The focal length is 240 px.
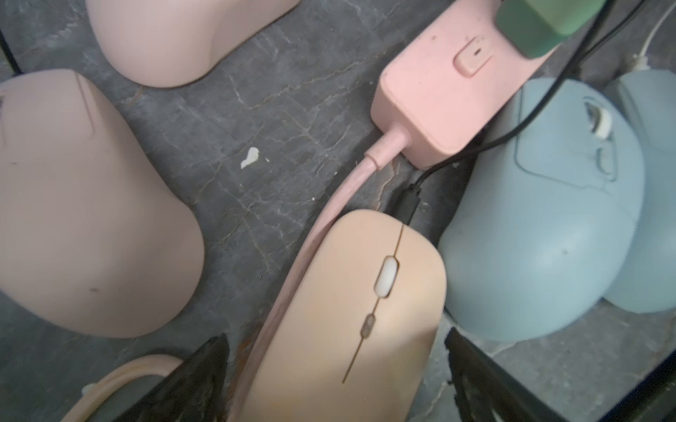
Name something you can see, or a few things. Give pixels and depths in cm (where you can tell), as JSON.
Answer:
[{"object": "black cable plug", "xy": [407, 204]}, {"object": "peach wireless mouse", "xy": [358, 310], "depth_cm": 9.0}]

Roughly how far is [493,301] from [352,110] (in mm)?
104

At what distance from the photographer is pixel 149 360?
98 millimetres

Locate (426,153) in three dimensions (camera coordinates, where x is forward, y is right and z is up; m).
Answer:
(0.102, 0.039, 0.024)

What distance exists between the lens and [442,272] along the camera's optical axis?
100mm

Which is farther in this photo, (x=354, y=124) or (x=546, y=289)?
(x=354, y=124)

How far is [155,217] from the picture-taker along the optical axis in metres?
0.09

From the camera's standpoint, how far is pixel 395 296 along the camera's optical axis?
9.3cm

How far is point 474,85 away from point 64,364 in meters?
0.20

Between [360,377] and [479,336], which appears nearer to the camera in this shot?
[360,377]

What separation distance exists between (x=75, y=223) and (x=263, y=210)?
0.204ft

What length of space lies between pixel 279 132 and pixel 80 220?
0.08m

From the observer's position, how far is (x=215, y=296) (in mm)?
108

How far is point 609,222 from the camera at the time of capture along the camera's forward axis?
3.31 inches

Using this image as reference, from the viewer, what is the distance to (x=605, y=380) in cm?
11.6

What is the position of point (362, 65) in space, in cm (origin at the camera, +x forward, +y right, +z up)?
(12.6, 1.4, 7.3)

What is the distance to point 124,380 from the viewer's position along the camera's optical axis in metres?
0.10
